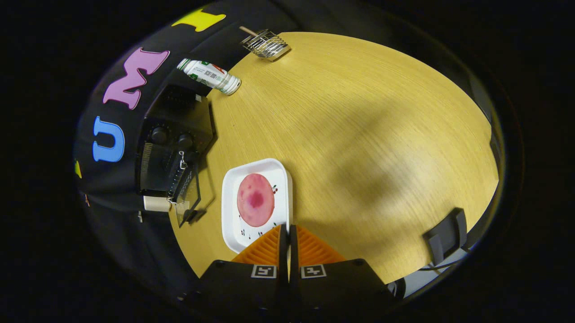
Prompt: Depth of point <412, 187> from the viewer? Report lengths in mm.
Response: It's about 121 millimeters away.

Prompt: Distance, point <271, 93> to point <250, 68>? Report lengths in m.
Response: Close to 0.197 meters.

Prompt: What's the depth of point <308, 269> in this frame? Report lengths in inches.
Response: The camera is 2.5 inches from point <308, 269>.

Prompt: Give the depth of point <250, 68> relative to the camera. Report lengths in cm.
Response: 32.5 centimeters.

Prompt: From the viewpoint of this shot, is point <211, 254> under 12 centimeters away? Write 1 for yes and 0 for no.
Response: 0

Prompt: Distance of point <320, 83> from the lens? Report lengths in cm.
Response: Somewhere near 20.3 centimeters.

